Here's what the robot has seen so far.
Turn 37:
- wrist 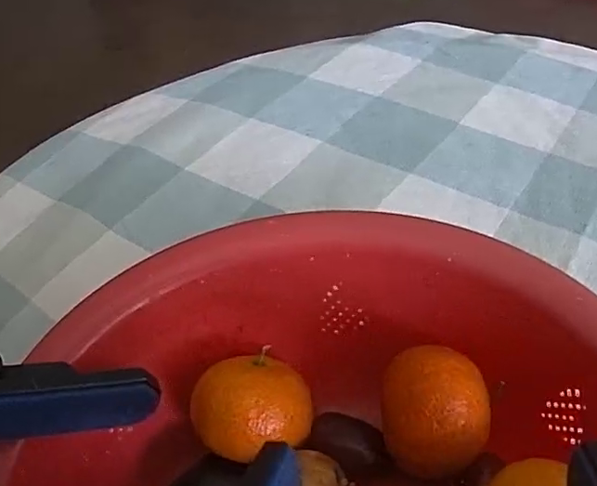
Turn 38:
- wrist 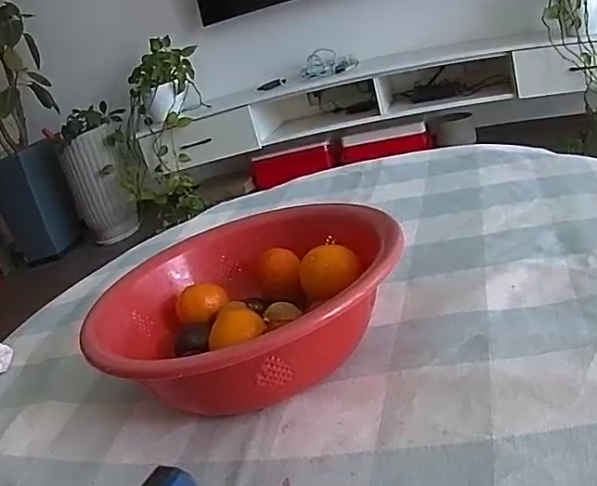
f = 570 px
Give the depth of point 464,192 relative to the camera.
50.1 cm
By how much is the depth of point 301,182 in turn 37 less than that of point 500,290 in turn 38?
4.9 cm
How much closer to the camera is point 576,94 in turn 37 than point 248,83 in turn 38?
213.1 cm
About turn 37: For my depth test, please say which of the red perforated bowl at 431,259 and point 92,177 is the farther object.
point 92,177
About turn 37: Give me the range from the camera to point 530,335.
15.0 cm
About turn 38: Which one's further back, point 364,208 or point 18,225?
point 18,225
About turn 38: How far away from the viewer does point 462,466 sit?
21.7 cm
